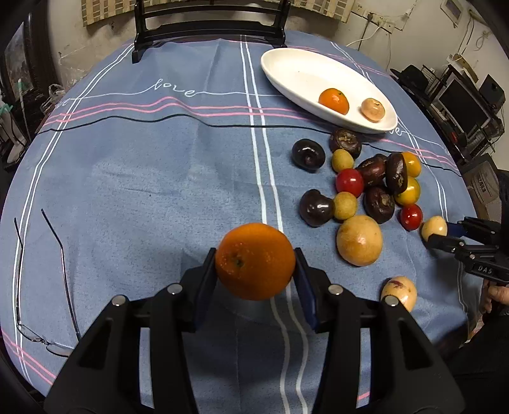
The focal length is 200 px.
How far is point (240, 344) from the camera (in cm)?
11.1
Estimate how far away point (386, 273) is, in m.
0.154
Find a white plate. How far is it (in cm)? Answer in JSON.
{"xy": [299, 74], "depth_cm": 30.0}
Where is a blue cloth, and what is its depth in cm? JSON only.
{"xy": [136, 200], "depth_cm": 15.0}
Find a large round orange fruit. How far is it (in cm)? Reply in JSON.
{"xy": [255, 258], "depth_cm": 9.5}
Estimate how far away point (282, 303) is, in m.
0.133
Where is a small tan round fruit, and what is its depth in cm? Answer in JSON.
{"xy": [359, 242], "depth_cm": 13.8}
